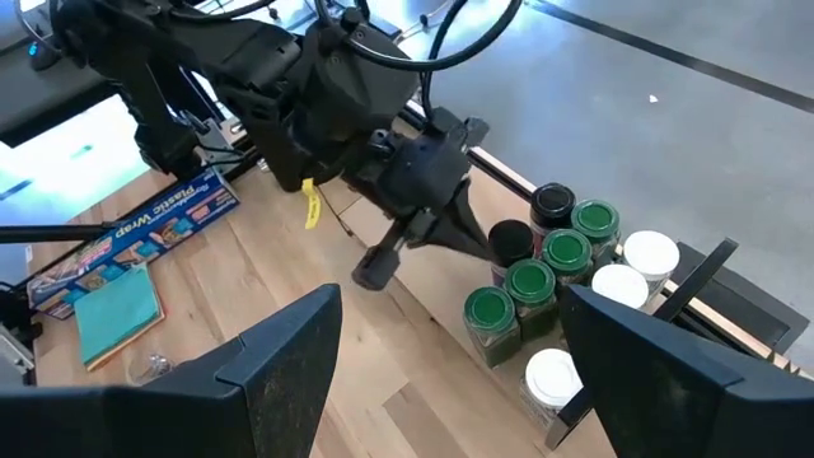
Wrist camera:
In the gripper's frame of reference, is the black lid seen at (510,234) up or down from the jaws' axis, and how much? Down 9.1 centimetres
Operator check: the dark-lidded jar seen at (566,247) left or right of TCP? Right
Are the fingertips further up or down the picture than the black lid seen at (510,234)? Down
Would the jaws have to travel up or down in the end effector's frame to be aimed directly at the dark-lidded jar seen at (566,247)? Down
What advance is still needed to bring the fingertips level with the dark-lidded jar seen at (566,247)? 25.7 centimetres
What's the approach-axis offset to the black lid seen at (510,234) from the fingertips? 28.4 centimetres
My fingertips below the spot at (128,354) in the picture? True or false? False
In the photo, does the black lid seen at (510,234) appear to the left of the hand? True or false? False
